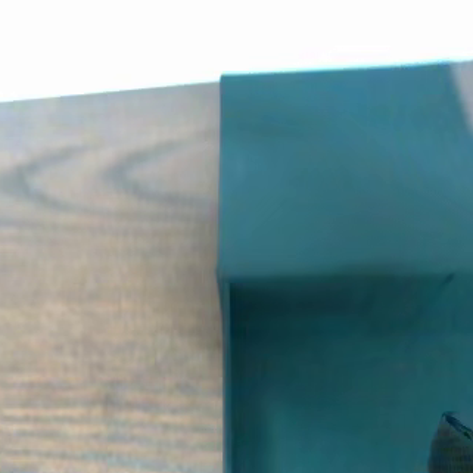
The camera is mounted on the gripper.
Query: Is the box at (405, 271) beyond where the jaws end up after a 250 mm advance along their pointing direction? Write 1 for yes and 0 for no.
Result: 0
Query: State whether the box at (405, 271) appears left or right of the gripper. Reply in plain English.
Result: To grasp the box at (405, 271), the jaws have to slide right.
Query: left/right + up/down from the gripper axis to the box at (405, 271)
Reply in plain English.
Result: The sideways and vertical offset from the gripper's axis to the box at (405, 271) is 107 mm to the right and 42 mm down.
